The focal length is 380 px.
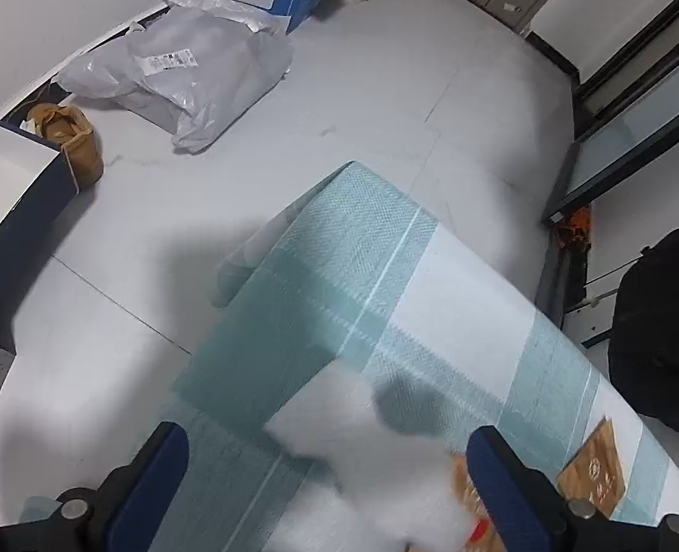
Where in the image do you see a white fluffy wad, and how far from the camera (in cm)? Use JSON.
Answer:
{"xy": [357, 452], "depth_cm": 11.8}

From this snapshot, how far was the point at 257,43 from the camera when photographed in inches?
27.34

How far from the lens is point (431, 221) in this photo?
0.193 m

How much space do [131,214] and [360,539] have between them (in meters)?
0.617

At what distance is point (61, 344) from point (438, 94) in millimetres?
1103

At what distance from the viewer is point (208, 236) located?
23.99 inches

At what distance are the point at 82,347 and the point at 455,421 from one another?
1.766 feet

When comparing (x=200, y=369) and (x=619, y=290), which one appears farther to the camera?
(x=619, y=290)

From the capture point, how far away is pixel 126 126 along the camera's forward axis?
638mm

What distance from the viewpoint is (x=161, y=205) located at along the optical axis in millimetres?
601

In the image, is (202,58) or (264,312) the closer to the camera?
(264,312)

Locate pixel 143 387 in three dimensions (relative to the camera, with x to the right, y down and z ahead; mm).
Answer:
(-284, 153, 483)

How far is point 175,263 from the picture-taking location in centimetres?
57.1

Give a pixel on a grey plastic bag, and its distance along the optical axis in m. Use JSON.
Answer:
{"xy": [182, 66], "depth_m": 0.571}

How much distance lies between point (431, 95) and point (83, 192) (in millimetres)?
915

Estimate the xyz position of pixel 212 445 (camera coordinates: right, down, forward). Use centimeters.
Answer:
(-4.5, 6.0, 12.1)

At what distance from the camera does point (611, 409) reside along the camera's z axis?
0.643 ft

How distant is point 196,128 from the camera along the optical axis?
58.5 cm

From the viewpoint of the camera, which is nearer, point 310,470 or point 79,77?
point 310,470
